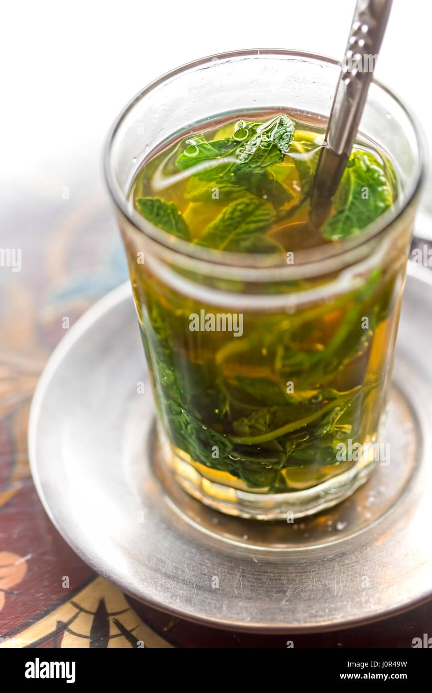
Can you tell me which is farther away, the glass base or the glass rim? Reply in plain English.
The glass base, by depth.
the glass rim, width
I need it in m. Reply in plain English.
Something like 0.061m.
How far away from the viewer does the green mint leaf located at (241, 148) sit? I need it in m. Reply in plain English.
It's roughly 0.266m from the lens.
